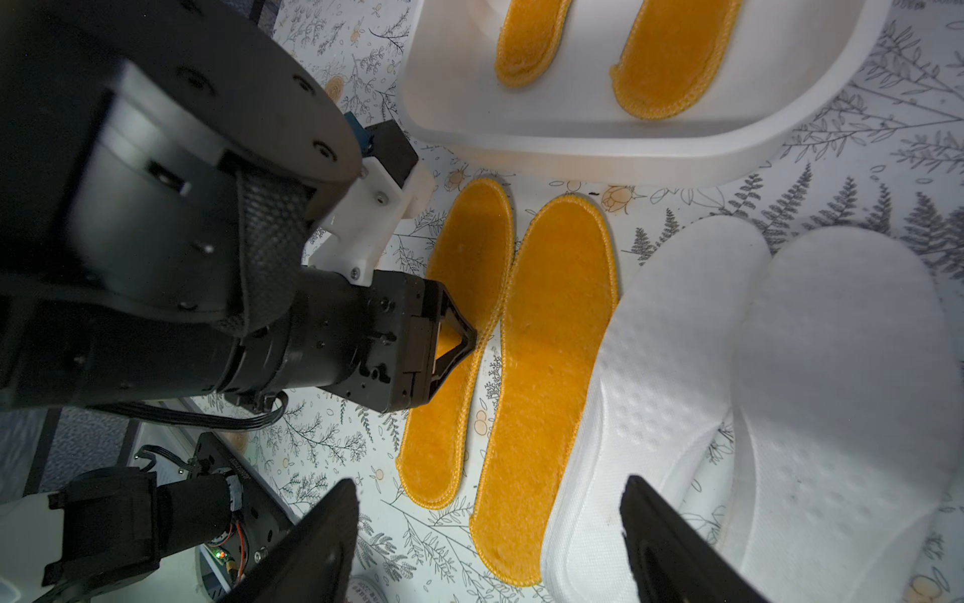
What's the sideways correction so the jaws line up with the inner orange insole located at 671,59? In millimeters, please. 114 millimeters to the right.
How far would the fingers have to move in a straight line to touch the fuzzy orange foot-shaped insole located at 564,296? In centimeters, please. 15.2 centimeters.
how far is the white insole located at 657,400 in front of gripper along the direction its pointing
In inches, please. 3.4 inches.
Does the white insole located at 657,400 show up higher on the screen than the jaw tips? Yes.
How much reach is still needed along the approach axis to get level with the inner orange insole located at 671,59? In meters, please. 0.191 meters.
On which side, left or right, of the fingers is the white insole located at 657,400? Right.
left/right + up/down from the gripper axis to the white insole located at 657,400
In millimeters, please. 95 millimeters to the right and 42 millimeters down.
